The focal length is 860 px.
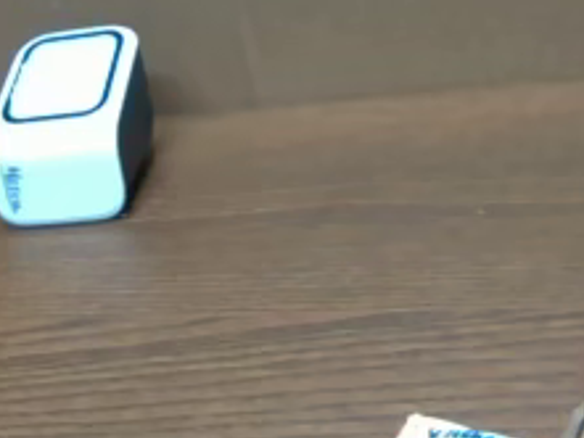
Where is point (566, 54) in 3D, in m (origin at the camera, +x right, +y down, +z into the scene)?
(0.189, -0.114, 0.591)

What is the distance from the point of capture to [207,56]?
2.112 feet

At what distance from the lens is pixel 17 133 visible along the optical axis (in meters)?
0.52

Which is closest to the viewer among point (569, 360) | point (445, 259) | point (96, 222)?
point (569, 360)

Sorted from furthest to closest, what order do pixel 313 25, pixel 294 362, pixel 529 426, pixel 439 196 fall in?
pixel 313 25 > pixel 439 196 > pixel 294 362 > pixel 529 426

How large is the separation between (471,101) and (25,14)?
1.142ft

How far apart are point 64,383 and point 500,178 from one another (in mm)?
267

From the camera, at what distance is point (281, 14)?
614 millimetres

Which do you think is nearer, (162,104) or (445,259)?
(445,259)

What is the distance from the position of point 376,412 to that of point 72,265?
21.7 centimetres

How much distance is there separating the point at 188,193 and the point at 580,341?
0.863ft

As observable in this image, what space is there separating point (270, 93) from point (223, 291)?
0.793 ft

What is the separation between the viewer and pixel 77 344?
1.411 feet

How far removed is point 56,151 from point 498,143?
0.27 metres

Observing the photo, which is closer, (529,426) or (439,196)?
(529,426)

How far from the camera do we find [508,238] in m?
0.45

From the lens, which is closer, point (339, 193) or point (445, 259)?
point (445, 259)

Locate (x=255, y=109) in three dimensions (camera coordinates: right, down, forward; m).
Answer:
(-0.029, -0.084, 0.651)

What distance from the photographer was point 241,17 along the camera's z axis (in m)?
0.62

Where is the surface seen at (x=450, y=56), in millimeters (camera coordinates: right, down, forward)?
(112, -116, 608)

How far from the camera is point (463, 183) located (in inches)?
19.94

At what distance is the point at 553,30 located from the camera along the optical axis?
58.3cm

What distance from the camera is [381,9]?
0.60m
